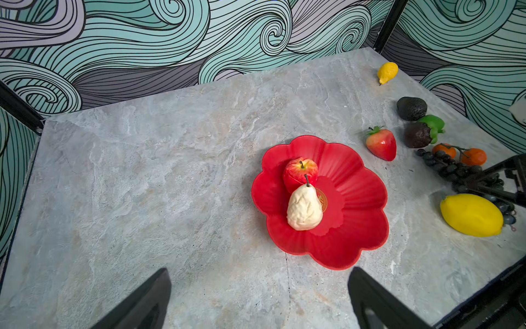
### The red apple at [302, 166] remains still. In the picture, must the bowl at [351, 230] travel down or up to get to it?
Up

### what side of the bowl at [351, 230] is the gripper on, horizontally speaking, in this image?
Left

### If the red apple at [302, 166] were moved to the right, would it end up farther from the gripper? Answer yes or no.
Yes

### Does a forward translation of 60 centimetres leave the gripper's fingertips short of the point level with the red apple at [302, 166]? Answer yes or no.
No

